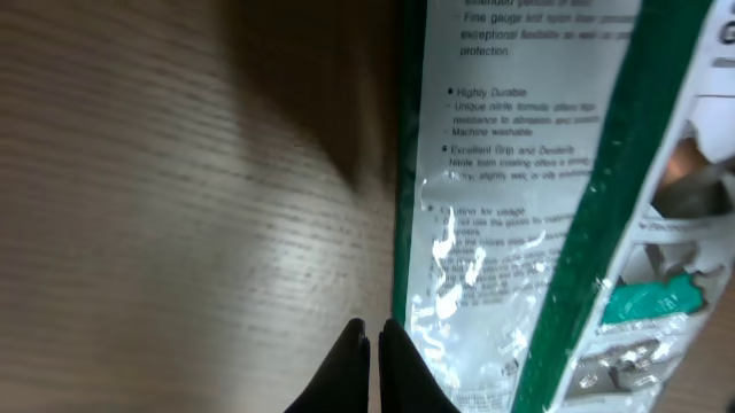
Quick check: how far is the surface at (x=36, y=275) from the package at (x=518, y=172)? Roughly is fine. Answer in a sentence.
It's about 15 centimetres.
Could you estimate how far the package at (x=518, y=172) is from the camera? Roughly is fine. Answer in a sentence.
It's 10 centimetres away.
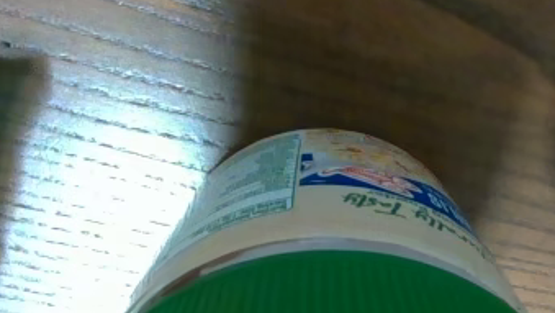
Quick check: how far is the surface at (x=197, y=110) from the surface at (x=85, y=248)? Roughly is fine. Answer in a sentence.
It's about 4 centimetres.
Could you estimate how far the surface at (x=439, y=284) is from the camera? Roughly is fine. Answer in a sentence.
It's 6 centimetres away.
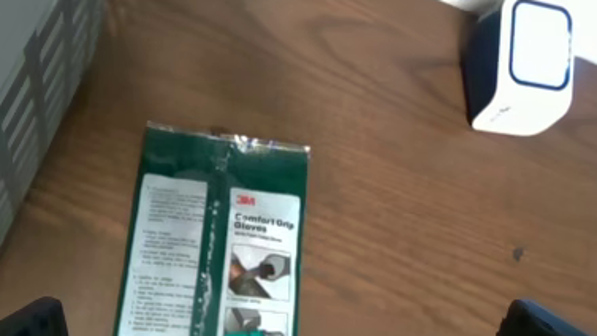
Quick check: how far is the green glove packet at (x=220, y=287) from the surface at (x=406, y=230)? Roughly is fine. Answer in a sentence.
It's about 18 centimetres.
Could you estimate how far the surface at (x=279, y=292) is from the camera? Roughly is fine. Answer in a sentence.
It's 42 centimetres away.
